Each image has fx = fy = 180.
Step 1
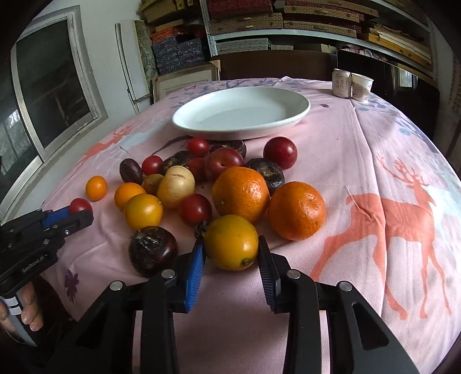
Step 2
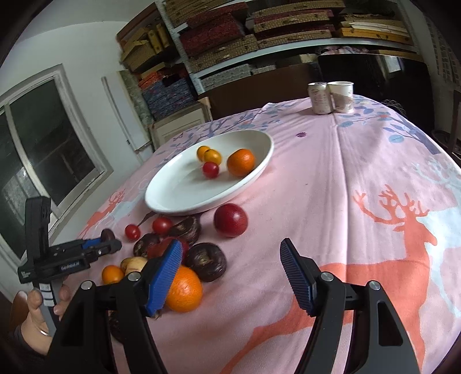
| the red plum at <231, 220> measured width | 1.5 inches |
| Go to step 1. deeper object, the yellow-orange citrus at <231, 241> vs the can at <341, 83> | The can |
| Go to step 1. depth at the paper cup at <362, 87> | 13.3 inches |
